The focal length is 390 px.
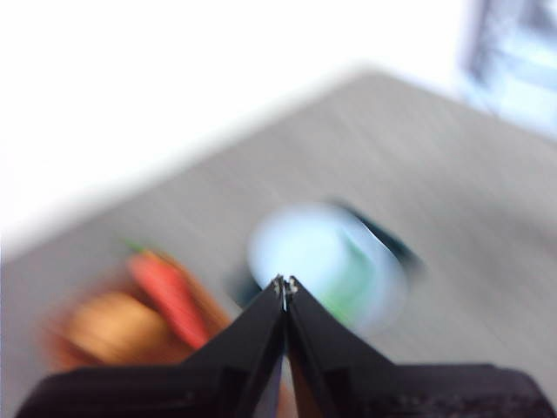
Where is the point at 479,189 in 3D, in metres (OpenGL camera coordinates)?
(0.356, 0.037, -0.729)

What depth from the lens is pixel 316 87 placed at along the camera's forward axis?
99.3 cm

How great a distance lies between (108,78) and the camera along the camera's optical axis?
0.677 m

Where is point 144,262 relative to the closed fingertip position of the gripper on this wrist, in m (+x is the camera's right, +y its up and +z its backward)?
(-0.192, -0.046, -0.411)

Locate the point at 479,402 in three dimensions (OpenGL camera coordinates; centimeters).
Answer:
(2.5, -2.5, -5.2)

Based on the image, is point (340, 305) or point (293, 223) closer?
point (340, 305)

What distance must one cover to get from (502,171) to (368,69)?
0.467 m

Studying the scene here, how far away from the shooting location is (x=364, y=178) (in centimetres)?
76.5

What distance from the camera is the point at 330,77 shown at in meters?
1.021

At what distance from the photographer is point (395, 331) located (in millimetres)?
542

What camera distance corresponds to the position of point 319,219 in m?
0.691

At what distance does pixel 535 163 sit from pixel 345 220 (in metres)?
0.407

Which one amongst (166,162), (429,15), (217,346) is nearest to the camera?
(217,346)

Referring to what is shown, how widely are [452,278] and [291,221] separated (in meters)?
0.272

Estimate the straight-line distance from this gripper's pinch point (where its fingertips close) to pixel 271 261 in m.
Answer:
0.504

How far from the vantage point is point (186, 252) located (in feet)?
2.156

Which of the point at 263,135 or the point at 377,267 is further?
the point at 263,135

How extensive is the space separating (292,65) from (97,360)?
2.500ft

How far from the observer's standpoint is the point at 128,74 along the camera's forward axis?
2.289 feet

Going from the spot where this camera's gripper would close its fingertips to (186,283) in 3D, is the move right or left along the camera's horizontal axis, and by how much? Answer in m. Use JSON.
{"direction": "left", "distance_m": 0.134}

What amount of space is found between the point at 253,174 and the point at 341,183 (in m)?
0.174

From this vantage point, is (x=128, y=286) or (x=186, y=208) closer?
(x=128, y=286)

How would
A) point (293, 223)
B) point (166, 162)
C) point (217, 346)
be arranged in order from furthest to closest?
point (166, 162) > point (293, 223) > point (217, 346)

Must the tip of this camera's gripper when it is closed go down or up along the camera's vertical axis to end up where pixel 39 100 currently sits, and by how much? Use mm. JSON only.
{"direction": "up", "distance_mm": 197}

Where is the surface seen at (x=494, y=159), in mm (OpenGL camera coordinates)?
(413, 98, -783)

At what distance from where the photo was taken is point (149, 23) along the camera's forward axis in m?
0.678

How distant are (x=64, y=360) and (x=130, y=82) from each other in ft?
1.532
